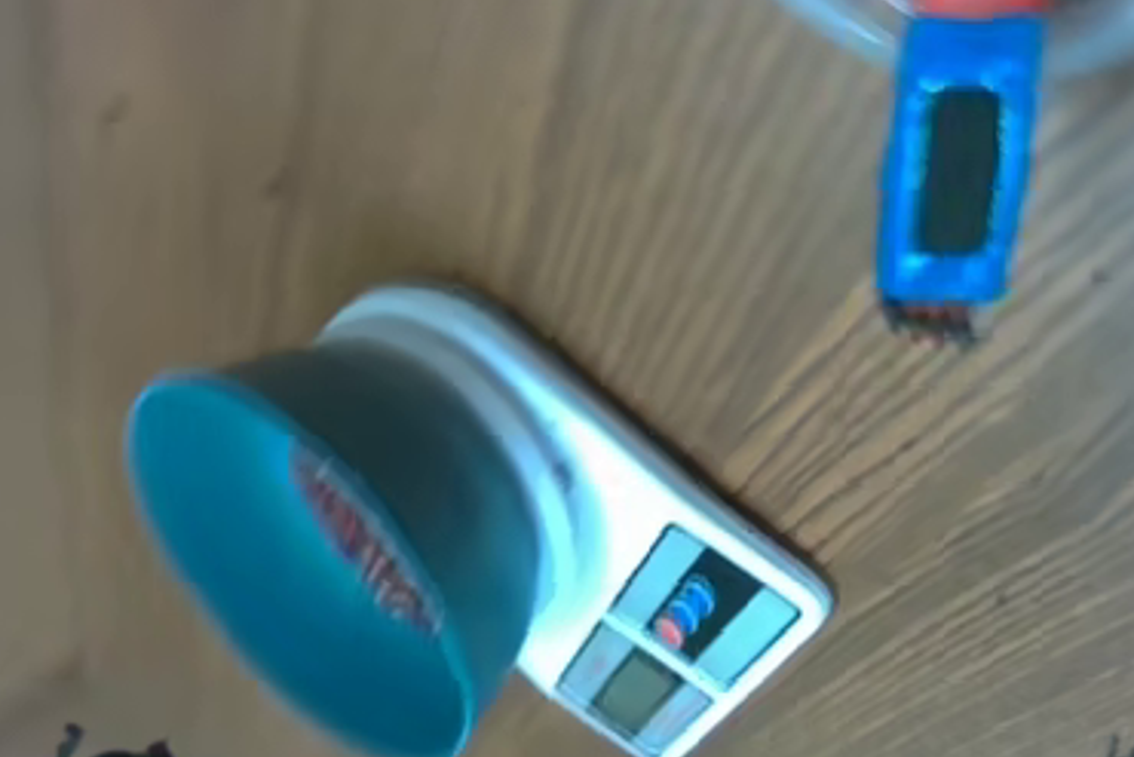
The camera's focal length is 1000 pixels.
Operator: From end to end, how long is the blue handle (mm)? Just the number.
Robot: 45
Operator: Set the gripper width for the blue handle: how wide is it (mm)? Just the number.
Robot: 22
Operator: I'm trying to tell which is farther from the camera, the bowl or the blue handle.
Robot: bowl
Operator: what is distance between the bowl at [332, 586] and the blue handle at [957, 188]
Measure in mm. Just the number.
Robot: 345
